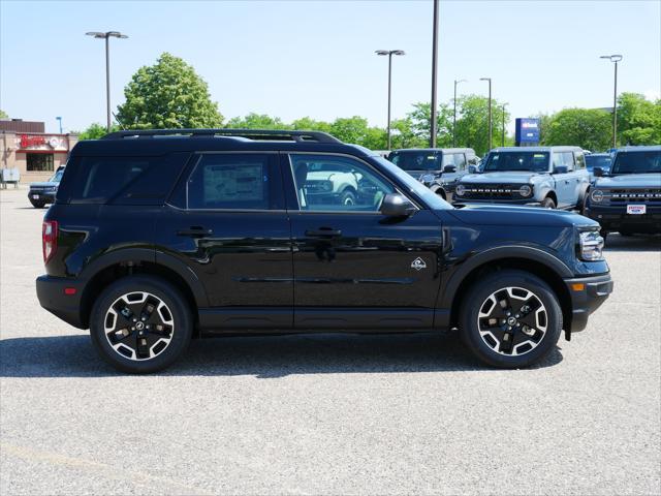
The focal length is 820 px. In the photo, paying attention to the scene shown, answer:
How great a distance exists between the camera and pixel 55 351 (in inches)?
269

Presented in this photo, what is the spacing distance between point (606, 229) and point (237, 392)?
11447 mm

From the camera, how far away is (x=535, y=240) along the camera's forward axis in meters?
6.12

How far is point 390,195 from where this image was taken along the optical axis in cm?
595

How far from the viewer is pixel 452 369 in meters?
6.19

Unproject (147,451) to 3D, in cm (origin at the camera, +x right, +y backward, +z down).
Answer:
(-98, -440, 109)

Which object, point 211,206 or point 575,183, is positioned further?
point 575,183

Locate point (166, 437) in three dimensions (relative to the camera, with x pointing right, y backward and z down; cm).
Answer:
(-92, -462, 107)

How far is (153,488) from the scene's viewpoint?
152 inches

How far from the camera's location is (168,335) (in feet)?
20.0

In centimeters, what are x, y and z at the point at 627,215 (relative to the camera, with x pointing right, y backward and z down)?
(537, -1481, -59)

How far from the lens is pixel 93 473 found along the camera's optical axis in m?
4.06

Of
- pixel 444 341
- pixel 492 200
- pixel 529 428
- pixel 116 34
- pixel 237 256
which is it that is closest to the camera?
pixel 529 428

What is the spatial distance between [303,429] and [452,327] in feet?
6.55

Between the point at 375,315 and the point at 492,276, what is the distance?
93 cm

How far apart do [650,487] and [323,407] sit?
204cm

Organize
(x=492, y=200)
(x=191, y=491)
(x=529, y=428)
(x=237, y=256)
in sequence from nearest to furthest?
(x=191, y=491) → (x=529, y=428) → (x=237, y=256) → (x=492, y=200)

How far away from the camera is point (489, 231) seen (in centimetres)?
611

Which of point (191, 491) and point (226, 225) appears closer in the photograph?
point (191, 491)

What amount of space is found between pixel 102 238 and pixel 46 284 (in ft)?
1.87

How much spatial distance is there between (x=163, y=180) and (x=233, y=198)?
21.8 inches

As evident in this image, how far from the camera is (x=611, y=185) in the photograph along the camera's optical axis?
592 inches

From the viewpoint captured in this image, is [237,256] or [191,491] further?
[237,256]
